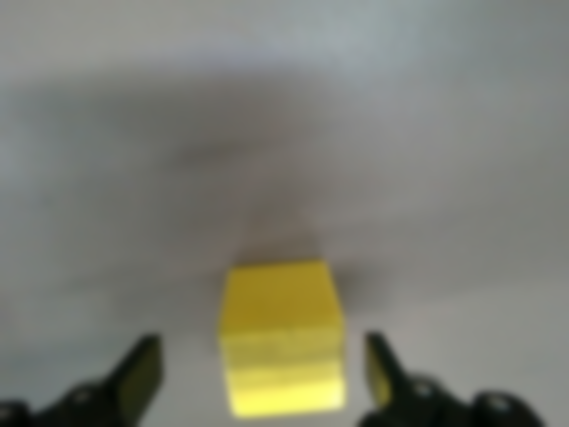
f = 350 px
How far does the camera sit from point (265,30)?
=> approx. 13.6 cm
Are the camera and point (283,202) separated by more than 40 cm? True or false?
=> false
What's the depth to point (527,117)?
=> approx. 15.3 cm
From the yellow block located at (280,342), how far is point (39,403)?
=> approx. 17.0 cm
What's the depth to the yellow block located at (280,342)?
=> approx. 13.2 cm
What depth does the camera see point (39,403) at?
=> approx. 20.1 cm
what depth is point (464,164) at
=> approx. 15.9 cm
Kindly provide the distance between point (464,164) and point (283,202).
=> approx. 8.6 cm
